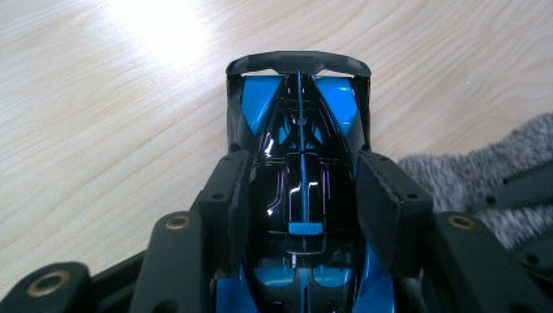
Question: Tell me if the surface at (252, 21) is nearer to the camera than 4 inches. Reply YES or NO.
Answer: NO

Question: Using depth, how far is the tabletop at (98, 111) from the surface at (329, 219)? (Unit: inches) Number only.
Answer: 5.7

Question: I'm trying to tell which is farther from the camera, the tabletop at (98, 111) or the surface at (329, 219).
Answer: tabletop at (98, 111)

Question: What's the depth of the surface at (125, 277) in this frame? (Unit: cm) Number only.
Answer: 6.3

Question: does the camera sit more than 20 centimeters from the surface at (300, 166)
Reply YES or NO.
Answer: NO

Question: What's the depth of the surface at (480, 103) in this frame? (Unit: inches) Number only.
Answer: 6.7

